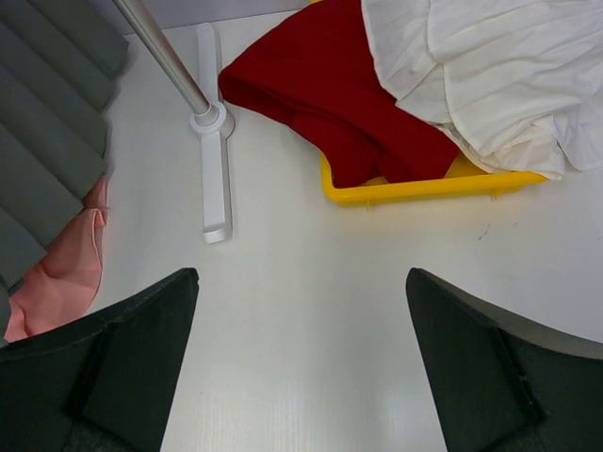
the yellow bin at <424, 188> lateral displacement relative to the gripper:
129 millimeters right
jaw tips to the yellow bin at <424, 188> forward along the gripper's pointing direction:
204 millimeters
